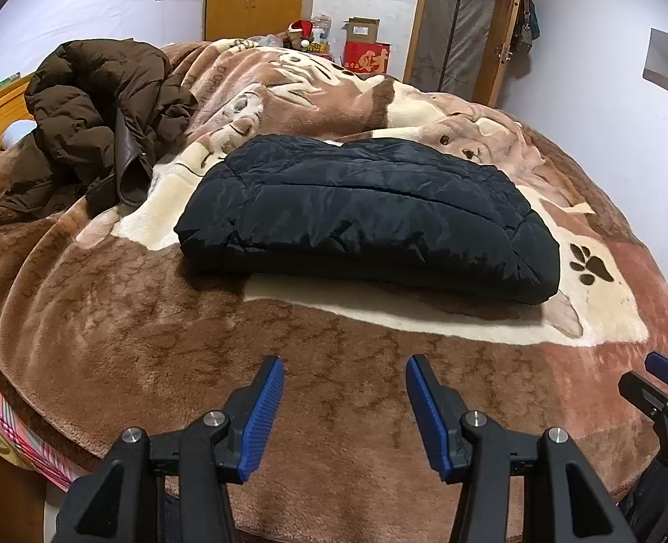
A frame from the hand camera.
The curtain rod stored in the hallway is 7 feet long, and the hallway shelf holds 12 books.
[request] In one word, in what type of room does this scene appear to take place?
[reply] Bedroom
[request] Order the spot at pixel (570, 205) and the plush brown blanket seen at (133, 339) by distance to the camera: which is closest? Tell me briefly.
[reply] The plush brown blanket seen at (133, 339) is the nearer one.
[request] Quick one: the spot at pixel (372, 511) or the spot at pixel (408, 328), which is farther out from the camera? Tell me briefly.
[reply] The spot at pixel (408, 328) is the more distant one.
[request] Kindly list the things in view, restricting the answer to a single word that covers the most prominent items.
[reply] Bedding
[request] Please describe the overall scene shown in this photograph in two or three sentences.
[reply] A folded black quilted item lies on a bed covered with a plush brown, cream and pink blanket, and a dark brown puffy garment lies to the left. Black gripper fingers with blue pads extend into the lower part of the view. Boxes and wooden furniture or door frames are visible against pale walls in the background.
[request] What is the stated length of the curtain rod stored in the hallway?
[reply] The curtain rod is stated to be 7 feet long.
